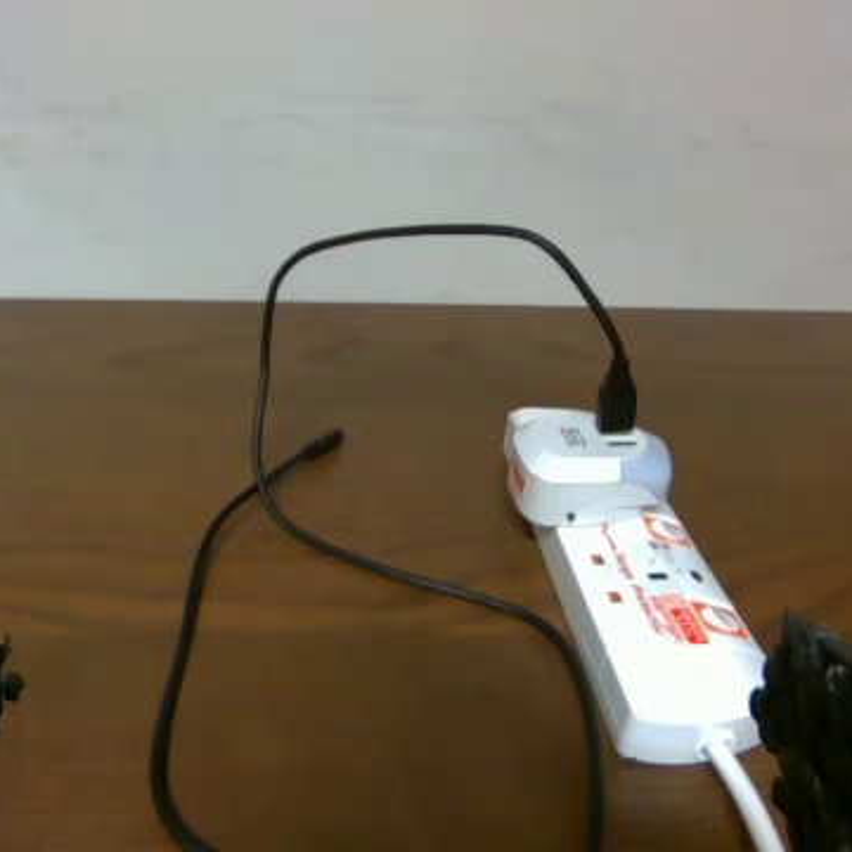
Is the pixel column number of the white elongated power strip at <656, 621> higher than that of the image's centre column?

Yes.

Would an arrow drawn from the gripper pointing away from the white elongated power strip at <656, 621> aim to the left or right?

Left.

